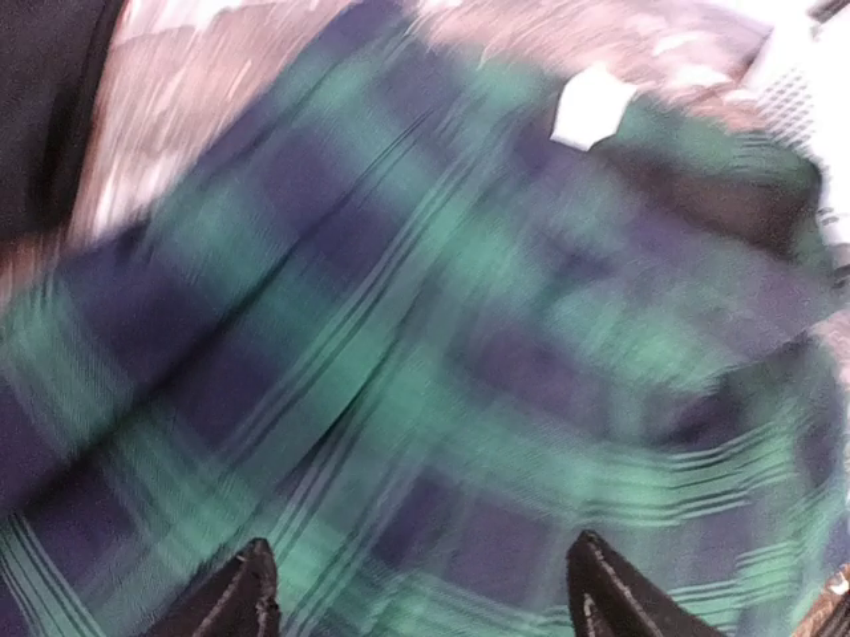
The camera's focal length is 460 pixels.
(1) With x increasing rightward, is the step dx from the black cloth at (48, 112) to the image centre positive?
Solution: Yes
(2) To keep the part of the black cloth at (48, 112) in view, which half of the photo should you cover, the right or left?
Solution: Right
